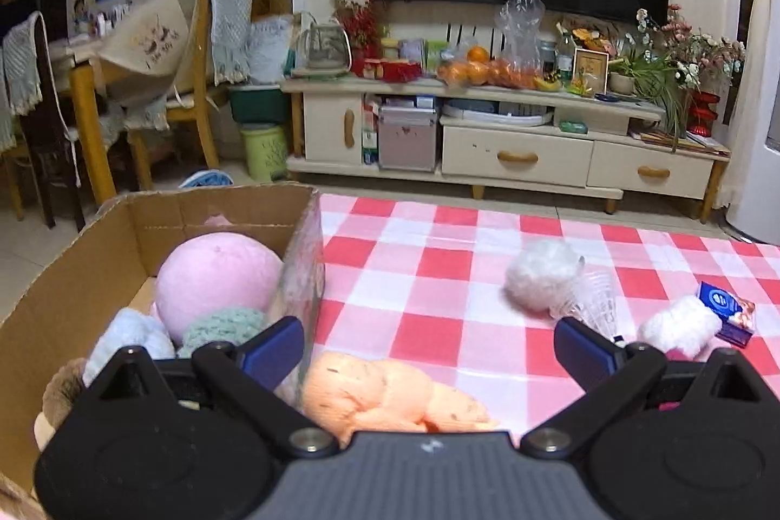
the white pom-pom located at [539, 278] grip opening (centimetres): 6.4
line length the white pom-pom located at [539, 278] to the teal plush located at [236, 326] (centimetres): 22.7
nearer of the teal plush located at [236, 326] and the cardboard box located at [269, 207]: teal plush
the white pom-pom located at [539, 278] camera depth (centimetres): 31.6
